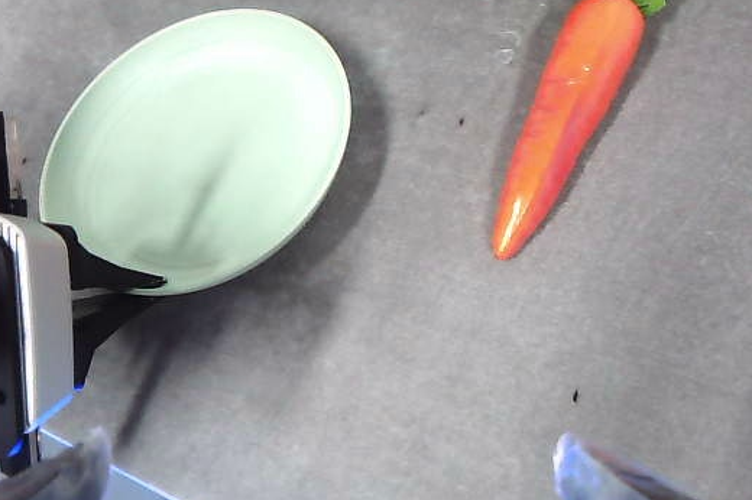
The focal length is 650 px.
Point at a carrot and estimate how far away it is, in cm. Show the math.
Position in the image: (567, 114)
Edges: (530, 111), (590, 139)
Size in the image = √((590 − 530)² + (139 − 111)²) = 66 px
Physical size ≈ 3.3 cm
Depth = focal length × physical size ÷ size in the image = 650 × 3.3 ÷ 66 = 32.5 cm
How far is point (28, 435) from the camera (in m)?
0.27
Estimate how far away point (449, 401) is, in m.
0.33
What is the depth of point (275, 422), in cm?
34.8
